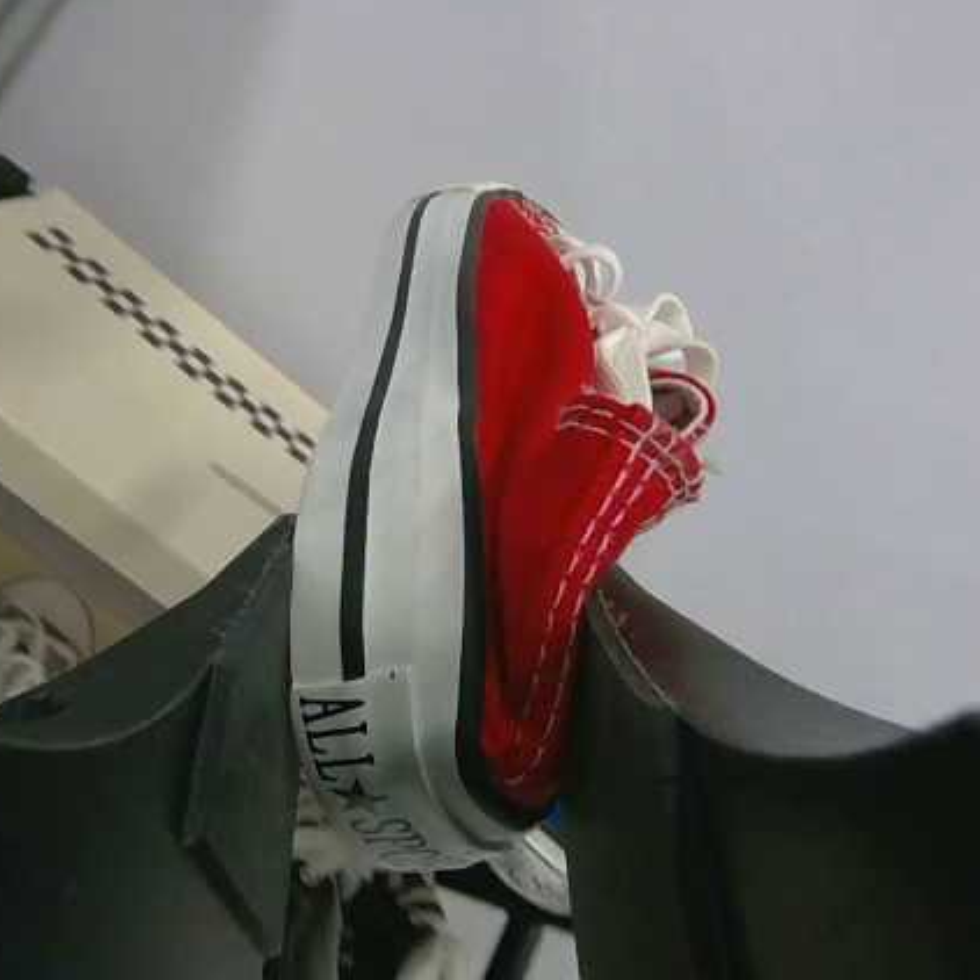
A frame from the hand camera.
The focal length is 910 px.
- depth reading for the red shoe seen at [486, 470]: 5 in
